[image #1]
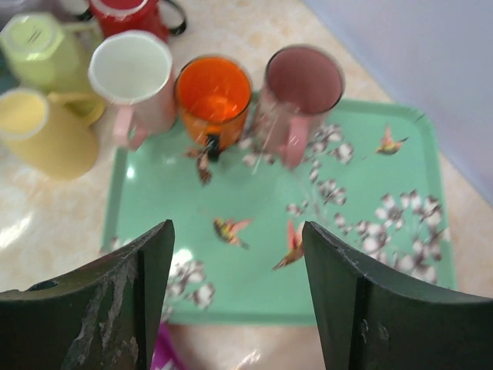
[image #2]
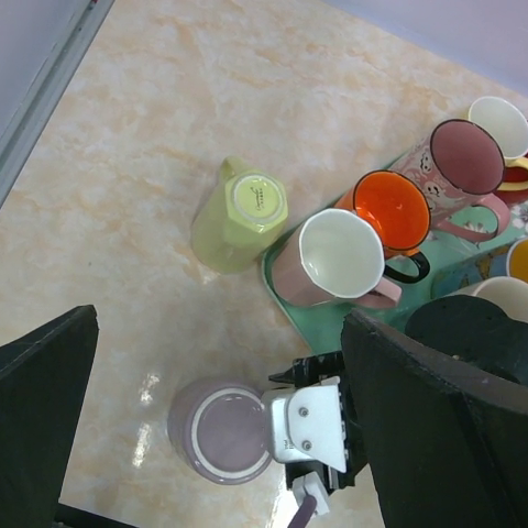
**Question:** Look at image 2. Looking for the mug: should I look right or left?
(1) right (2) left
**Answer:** 1

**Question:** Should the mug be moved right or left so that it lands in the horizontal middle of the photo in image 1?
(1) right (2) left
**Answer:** 1

